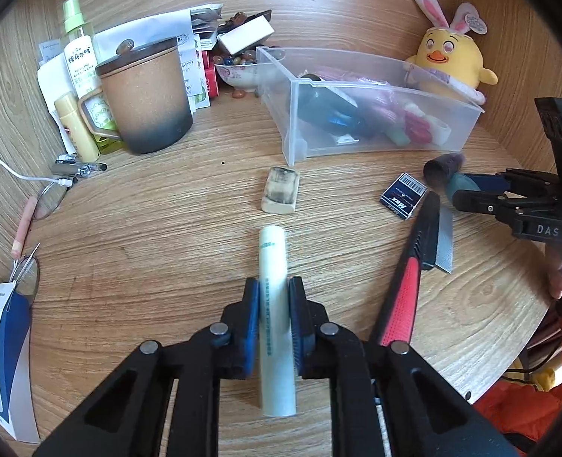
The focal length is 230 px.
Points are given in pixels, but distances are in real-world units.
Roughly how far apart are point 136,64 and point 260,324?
0.223 meters

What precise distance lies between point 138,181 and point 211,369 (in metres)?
0.196

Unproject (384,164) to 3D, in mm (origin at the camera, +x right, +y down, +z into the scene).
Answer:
(102, -63, 205)

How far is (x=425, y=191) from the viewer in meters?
0.174

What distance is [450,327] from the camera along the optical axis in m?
0.111

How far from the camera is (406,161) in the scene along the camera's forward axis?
210 mm

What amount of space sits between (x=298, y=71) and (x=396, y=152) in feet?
0.564

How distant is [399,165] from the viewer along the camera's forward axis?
20.5 cm

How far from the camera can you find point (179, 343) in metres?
0.073

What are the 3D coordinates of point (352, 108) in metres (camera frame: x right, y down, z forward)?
(0.058, -0.097, 0.162)

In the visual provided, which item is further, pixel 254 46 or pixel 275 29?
pixel 275 29

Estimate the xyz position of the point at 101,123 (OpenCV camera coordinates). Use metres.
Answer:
(-0.208, -0.122, 0.187)

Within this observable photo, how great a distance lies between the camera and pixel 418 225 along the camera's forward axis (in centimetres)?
14.9

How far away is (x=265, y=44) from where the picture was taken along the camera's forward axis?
0.989 feet

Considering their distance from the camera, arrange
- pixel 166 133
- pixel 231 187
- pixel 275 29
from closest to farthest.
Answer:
pixel 231 187, pixel 166 133, pixel 275 29

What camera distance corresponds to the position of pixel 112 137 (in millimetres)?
197

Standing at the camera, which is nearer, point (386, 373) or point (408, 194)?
point (386, 373)

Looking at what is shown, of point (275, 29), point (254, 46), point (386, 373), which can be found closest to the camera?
point (386, 373)

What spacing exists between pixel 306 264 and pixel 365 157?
5.23 inches

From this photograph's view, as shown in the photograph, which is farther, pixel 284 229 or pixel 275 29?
pixel 275 29

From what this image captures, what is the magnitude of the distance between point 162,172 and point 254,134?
0.338 feet

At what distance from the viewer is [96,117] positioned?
178 millimetres

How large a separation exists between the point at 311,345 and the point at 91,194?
24.7 centimetres
